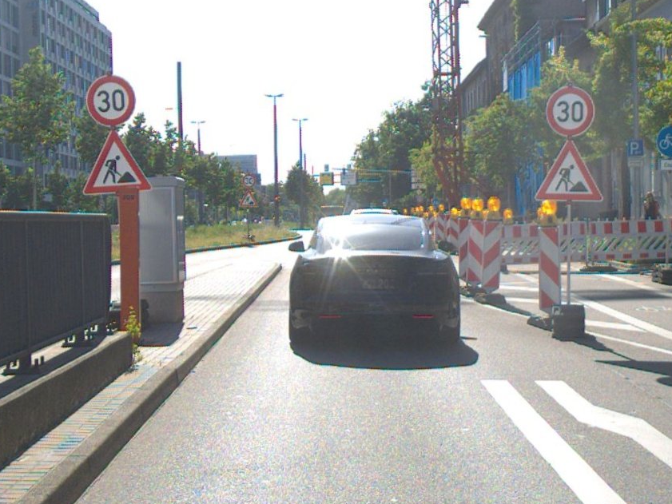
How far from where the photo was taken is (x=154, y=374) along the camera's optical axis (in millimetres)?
10903

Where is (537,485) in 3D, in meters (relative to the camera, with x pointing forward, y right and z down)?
(7.39, 1.15, 1.27)

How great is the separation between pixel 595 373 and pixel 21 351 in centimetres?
609

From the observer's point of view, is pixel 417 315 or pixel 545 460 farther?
pixel 417 315

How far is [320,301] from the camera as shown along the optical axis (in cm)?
1401

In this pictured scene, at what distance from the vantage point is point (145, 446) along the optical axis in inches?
336

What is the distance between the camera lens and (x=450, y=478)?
295 inches

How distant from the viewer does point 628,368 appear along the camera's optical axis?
41.6 ft

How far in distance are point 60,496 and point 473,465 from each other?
103 inches

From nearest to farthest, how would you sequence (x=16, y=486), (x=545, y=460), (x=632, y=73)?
(x=16, y=486), (x=545, y=460), (x=632, y=73)

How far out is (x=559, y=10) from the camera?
76620 millimetres

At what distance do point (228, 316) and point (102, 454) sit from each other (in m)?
9.20

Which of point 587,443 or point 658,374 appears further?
point 658,374

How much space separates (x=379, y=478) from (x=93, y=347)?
3313mm

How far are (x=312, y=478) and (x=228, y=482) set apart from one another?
1.72ft

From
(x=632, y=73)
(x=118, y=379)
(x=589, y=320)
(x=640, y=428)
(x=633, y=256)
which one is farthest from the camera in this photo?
(x=632, y=73)

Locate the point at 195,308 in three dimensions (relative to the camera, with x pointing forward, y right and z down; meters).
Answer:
(18.35, -1.99, 0.76)

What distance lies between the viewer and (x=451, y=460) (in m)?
8.12

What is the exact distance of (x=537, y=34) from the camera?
207 feet

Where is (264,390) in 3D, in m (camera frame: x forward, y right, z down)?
(11.03, -0.61, 1.13)

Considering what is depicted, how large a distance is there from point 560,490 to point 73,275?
444 cm

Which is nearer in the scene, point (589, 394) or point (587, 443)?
point (587, 443)

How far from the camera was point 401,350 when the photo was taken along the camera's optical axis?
14.2 metres
